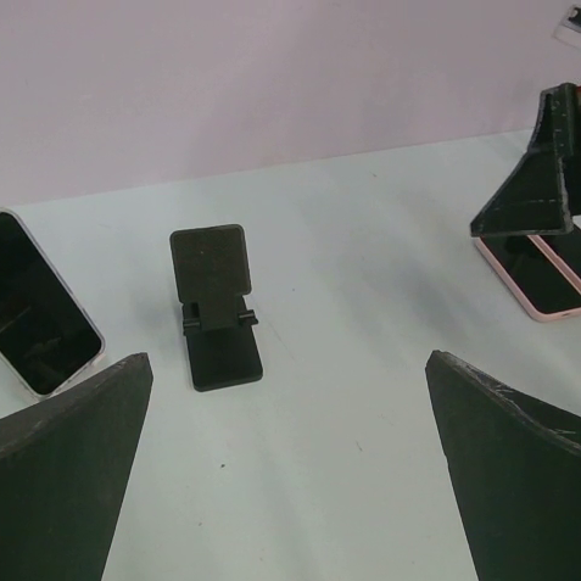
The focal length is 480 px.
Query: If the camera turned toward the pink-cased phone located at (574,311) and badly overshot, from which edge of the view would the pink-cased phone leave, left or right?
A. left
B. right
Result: A
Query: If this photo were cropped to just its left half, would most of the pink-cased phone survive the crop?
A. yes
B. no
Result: B
